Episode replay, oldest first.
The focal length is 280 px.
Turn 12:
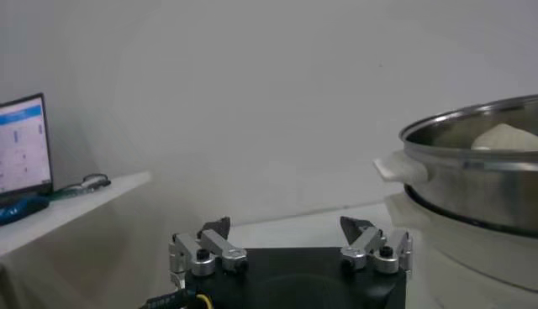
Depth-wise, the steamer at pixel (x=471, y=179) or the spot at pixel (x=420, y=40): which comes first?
The steamer at pixel (x=471, y=179).
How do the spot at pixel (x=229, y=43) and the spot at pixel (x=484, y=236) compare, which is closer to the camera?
The spot at pixel (x=484, y=236).
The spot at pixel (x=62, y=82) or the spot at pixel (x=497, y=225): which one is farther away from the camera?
The spot at pixel (x=62, y=82).
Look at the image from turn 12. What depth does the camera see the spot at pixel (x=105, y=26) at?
69.9 centimetres.
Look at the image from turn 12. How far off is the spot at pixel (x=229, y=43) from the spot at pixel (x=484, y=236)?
61.2 centimetres.
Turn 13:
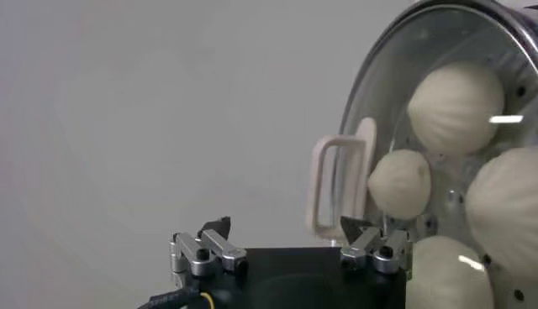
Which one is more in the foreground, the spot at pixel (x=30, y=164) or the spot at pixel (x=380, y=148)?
The spot at pixel (x=380, y=148).
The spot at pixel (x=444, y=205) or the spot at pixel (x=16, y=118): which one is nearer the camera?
The spot at pixel (x=444, y=205).
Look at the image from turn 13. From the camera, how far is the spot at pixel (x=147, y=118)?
54.6 centimetres.
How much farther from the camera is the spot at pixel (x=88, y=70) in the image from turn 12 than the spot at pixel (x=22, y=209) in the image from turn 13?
18.0 centimetres.
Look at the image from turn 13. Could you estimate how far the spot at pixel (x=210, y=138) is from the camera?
55.8 centimetres.
